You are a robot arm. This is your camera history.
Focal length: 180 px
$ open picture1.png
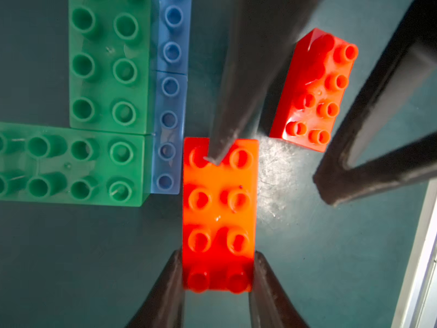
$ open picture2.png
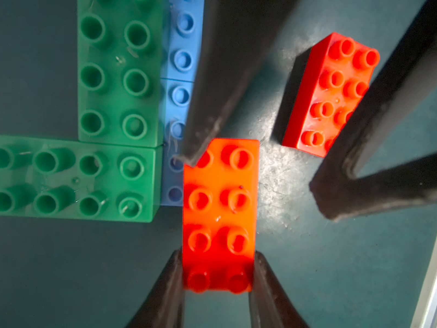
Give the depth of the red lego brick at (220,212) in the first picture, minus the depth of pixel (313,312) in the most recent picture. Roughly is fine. -3 inches
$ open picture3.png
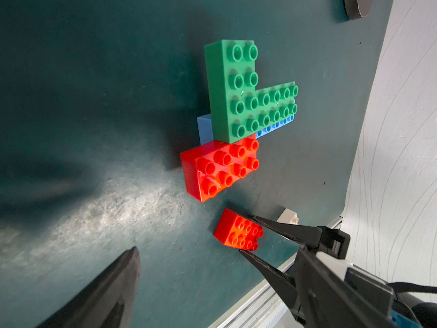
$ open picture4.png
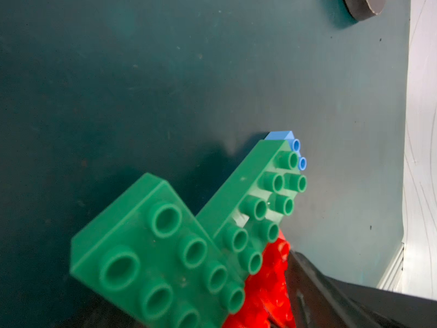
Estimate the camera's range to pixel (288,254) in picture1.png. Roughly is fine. 6 inches
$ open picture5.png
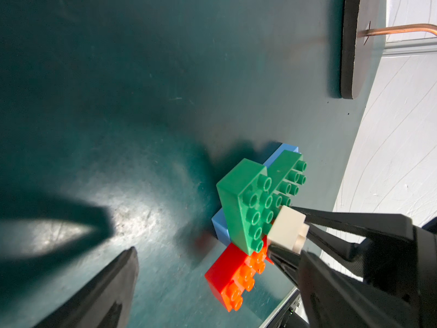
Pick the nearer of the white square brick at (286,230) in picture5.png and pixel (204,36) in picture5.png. Pixel (204,36) in picture5.png
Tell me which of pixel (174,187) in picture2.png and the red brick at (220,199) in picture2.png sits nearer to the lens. The red brick at (220,199) in picture2.png
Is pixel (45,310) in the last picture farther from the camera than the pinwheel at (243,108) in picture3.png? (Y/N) N
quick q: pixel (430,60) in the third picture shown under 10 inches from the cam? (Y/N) N
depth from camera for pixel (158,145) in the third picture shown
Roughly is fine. 5 inches
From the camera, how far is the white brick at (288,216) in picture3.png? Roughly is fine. 12 inches
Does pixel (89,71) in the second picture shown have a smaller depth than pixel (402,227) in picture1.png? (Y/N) Y
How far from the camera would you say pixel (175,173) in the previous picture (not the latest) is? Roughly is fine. 4 inches
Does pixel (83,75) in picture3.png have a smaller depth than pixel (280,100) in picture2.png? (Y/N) Y
